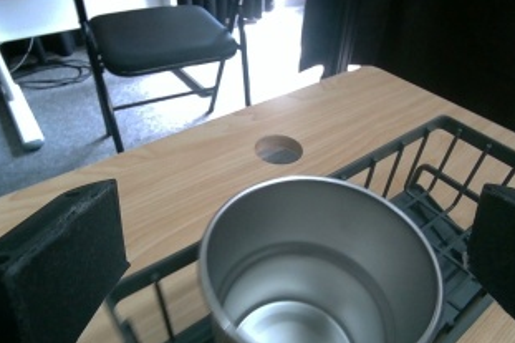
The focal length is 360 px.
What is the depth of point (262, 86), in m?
1.71
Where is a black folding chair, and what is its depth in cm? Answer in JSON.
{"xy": [158, 38], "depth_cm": 98.0}
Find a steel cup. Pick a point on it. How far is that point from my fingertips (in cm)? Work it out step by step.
Where the fingertips would meet: at (292, 208), depth ≈ 11.4 cm
Steel cup: at (320, 272), depth ≈ 16.5 cm
Forward = object depth − fingertip depth = 16.5 − 11.4 = 5.1 cm
Right of the fingertips ≈ 1.7 cm
Down from the fingertips ≈ 3.3 cm
Straight-line distance = √(forward² + right² + down²) = √(5.1² + 1.7² + 3.3²) = 6.3 cm
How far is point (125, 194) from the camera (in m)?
0.31
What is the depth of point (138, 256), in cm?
26.8
